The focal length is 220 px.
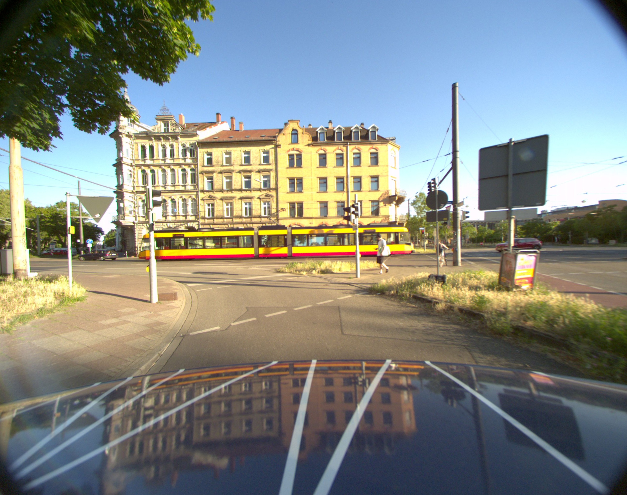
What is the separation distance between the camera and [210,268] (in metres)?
15.9

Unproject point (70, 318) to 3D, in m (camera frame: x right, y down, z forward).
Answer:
(-5.53, 1.54, 4.99)

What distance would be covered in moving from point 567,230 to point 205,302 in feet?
297

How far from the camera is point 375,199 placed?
30.0 meters

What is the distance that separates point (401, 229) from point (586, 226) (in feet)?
189

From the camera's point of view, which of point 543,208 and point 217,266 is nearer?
point 543,208

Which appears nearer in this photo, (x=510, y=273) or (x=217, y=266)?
(x=510, y=273)

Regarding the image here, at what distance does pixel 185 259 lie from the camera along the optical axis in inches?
919

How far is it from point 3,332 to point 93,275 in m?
11.7

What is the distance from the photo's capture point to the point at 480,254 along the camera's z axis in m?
22.0

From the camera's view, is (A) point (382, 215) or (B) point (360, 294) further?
(A) point (382, 215)

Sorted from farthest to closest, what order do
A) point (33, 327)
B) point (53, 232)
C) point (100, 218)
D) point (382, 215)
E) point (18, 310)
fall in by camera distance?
point (53, 232)
point (382, 215)
point (100, 218)
point (18, 310)
point (33, 327)

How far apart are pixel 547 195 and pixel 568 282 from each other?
16.2 feet

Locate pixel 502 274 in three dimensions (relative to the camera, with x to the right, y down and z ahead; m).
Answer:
(4.84, 0.64, 5.67)

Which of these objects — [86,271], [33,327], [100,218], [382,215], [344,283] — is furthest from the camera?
[382,215]

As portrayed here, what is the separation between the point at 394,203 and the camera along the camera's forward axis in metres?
31.2

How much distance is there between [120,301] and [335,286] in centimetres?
679

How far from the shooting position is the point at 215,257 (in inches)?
894

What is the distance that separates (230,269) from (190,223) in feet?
65.9

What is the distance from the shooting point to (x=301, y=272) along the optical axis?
1180cm

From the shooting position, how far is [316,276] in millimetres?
10667

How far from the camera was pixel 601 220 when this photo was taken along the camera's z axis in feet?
170

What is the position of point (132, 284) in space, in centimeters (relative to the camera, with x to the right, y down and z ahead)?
(-776, 148, 939)
